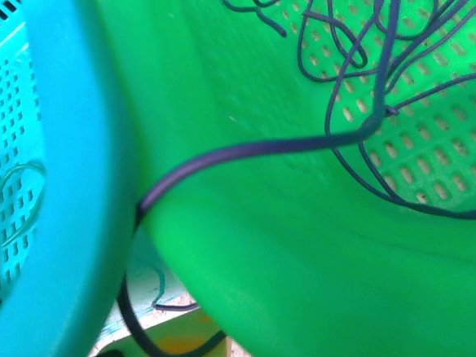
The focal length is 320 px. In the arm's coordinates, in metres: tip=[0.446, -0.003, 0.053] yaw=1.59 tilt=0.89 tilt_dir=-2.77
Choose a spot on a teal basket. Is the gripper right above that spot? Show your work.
Teal basket: pixel (50, 281)
Spot straight below the gripper: (243, 317)
Gap right in the image: about 0.001 m
Gap up in the image: about 0.004 m
Image right, in the arm's axes = (cos(yaw), sin(yaw)) = (cos(1.59), sin(1.59)) = (-0.019, 1.000)
Image up, in the arm's axes = (-sin(yaw), cos(yaw)) = (-1.000, -0.019)
Move = gap right * image right + gap up * image up = 0.001 * (-0.019, 1.000) + 0.004 * (-1.000, -0.019) = (-0.004, 0.001) m
New position = tip + move = (0.446, -0.003) + (-0.004, 0.001) = (0.442, -0.002) m
Distance to move = sqrt((-0.004)^2 + 0.001^2) = 0.004 m
Lined up (within 0.02 m)? 0.004 < 0.02, so yes
